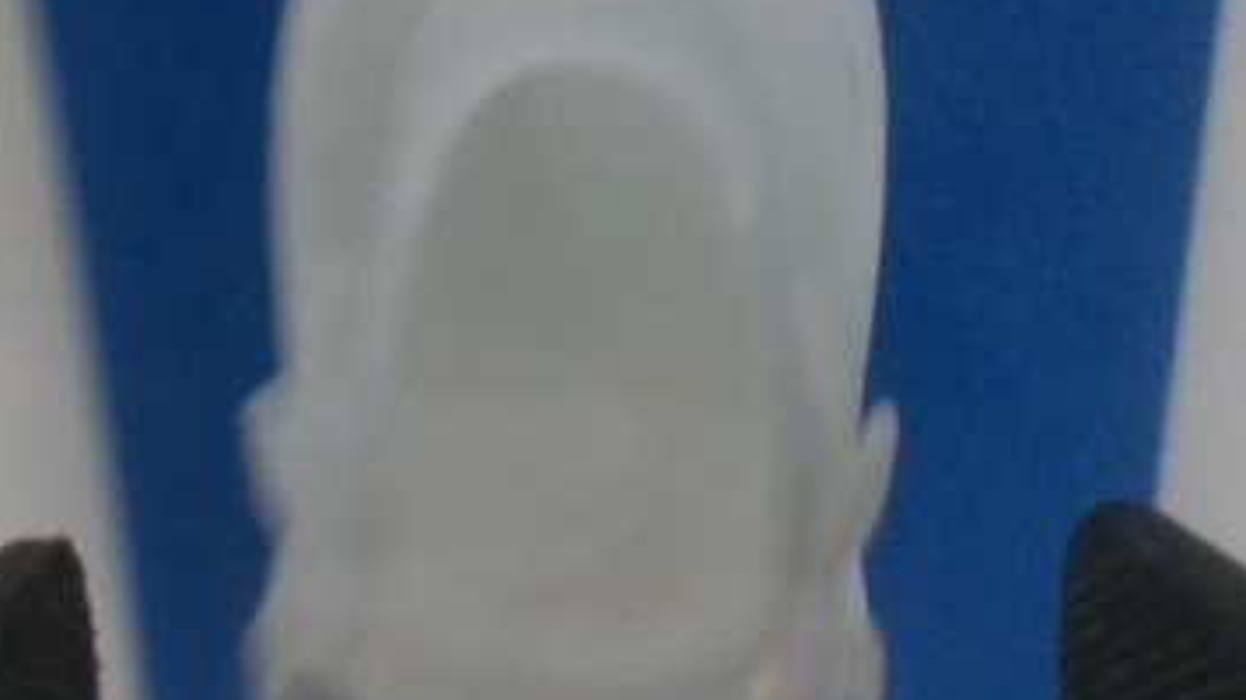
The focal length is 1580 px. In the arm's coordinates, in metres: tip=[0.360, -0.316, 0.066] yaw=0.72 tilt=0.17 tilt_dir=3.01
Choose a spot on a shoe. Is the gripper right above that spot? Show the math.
Shoe: at (572, 253)
Spot straight below the gripper: (637, 403)
Error right in the picture: about -0.006 m
Error up in the picture: about 0.017 m
Picture right, in the arm's axes = (cos(yaw), sin(yaw)) = (cos(0.72), sin(0.72)) = (0.752, 0.659)
Picture up, in the arm's axes = (-sin(yaw), cos(yaw)) = (-0.659, 0.752)
Move = error right * picture right + error up * picture up = -0.006 * (0.752, 0.659) + 0.017 * (-0.659, 0.752) = (-0.016, 0.009) m
Target = tip + move = (0.360, -0.316) + (-0.016, 0.009) = (0.344, -0.307) m
Length of the move = sqrt((-0.016)^2 + 0.009^2) = 0.018 m
Lined up (within 0.02 m)? 0.018 < 0.02, so yes
